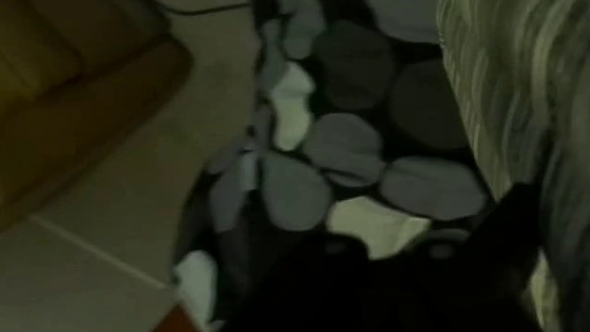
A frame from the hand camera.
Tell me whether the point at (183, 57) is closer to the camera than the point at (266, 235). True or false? false
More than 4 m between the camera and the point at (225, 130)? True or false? false
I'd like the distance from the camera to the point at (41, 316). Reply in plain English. It's about 1.83 m away.
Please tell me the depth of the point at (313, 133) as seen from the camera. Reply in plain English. 0.61 m from the camera.
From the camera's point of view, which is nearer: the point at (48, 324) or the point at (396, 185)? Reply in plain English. I'd say the point at (396, 185).
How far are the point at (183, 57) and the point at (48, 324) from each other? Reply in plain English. Approximately 0.73 m.
